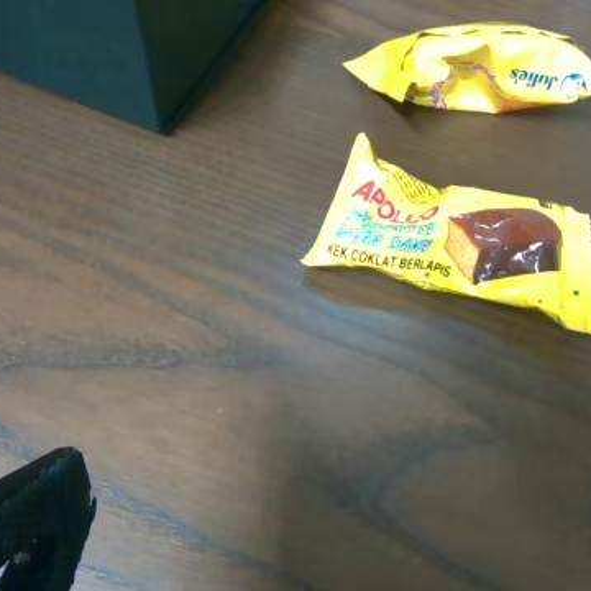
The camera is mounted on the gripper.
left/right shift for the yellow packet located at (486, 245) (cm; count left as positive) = -5.4
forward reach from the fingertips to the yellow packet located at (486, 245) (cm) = 11.3
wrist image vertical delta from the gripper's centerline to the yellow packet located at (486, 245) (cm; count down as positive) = -0.6
